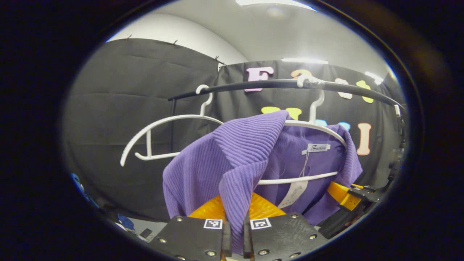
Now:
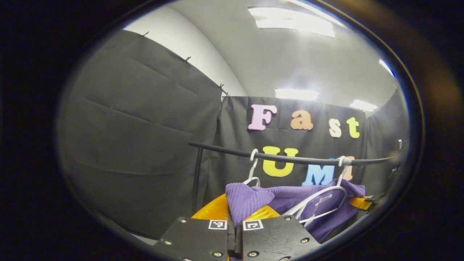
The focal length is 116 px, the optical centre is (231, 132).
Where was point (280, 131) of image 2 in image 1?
[279, 90]
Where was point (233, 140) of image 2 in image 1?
[230, 103]
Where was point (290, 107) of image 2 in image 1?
[289, 68]
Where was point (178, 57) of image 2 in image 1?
[165, 43]
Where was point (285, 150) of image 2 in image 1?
[286, 109]
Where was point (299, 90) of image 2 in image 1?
[306, 57]
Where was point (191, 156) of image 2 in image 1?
[189, 123]
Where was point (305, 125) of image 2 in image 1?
hidden
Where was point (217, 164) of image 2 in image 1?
hidden
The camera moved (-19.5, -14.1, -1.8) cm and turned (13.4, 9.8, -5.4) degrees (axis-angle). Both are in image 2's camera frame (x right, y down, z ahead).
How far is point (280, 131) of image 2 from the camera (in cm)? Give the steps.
In image 1: (279, 90)
Lens distortion: too large to triangulate
Depth ≈ 104.4 cm
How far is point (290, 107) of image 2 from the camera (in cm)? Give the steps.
In image 1: (289, 68)
Lens distortion: too large to triangulate
Depth ≈ 108.9 cm
